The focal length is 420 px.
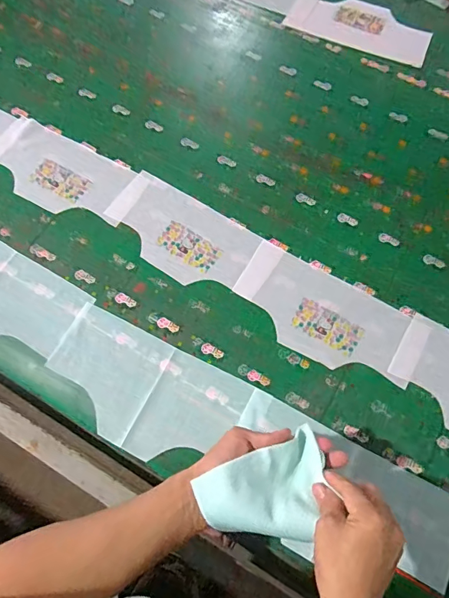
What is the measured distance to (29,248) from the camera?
0.669 m

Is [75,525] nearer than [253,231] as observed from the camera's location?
Yes

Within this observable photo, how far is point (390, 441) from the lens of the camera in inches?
22.55

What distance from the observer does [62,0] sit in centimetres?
86.5

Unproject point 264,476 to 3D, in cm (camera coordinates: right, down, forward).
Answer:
(4.2, 18.8, 44.9)

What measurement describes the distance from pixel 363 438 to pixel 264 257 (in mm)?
299

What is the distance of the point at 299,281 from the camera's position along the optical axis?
0.655 metres

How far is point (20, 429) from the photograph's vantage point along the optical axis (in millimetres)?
569

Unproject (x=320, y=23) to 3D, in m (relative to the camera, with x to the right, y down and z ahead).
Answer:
(0.193, -0.557, 0.856)

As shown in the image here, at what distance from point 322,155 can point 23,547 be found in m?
0.699

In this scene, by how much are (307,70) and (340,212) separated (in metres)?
0.320

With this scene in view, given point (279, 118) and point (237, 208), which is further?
point (279, 118)

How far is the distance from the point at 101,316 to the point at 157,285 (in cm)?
9.5

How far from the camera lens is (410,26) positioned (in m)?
0.851

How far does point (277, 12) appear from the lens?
0.868m

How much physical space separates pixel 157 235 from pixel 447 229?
47.1cm

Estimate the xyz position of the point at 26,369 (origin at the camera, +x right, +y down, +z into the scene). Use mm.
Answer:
(-280, 101, 600)

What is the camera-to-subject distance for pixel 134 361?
0.603m

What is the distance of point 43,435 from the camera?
22.62 inches

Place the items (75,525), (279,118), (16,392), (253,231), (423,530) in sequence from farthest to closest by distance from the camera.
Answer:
(279,118), (253,231), (16,392), (423,530), (75,525)

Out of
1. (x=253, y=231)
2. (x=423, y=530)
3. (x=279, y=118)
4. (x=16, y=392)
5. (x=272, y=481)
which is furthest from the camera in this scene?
(x=279, y=118)

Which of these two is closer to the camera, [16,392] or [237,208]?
[16,392]

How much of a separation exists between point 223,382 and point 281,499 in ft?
0.621
